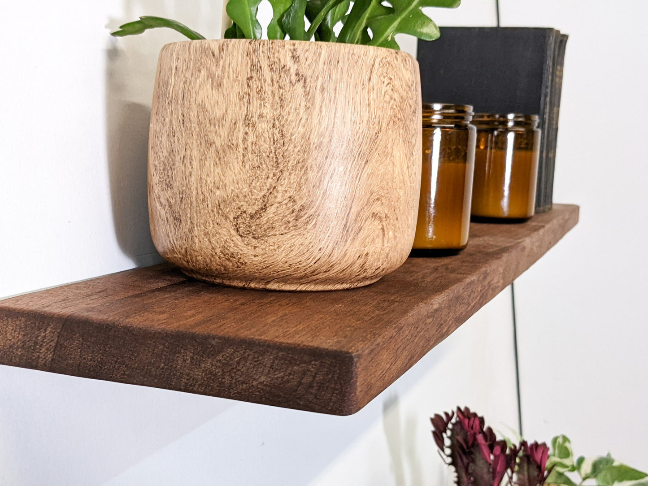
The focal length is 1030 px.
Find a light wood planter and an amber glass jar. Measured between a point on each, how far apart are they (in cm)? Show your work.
Light wood planter: at (284, 162), depth ≈ 59.3 cm
Amber glass jar: at (445, 177), depth ≈ 74.4 cm
Offset in the image plane ≈ 11.0 cm
Depth offset = 74.4 − 59.3 = 15.1 cm
Total distance = √(offset in the image plane² + depth offset²) = √(11.0² + 15.1²) = 18.7 cm
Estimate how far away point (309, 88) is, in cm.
59.2
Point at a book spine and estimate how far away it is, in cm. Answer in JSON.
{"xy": [545, 126], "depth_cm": 99.2}
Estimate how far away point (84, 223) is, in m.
0.634
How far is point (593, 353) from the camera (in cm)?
148.0
